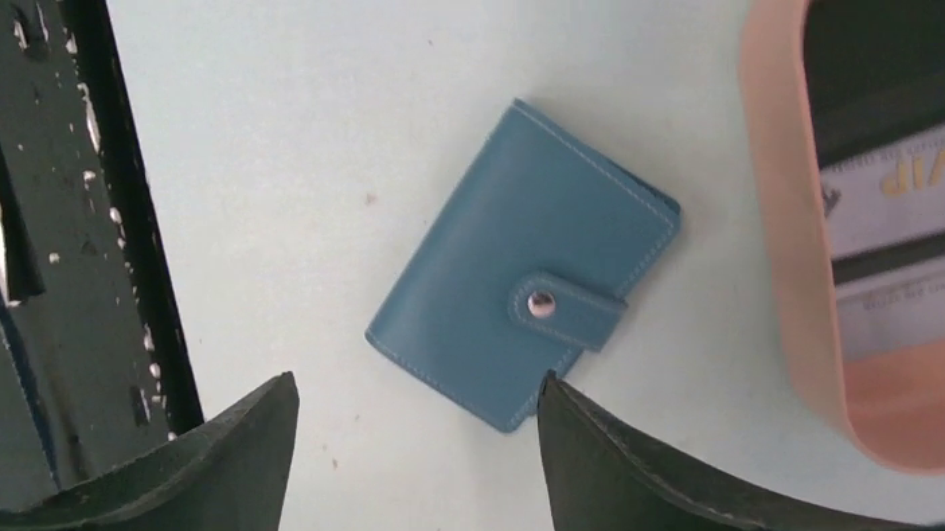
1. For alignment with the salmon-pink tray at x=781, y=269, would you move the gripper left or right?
right
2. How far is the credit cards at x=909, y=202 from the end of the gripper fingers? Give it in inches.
about 7.7 in
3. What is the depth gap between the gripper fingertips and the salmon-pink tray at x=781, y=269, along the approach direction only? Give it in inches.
about 2.7 in
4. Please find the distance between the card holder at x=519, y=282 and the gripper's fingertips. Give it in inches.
about 3.1 in
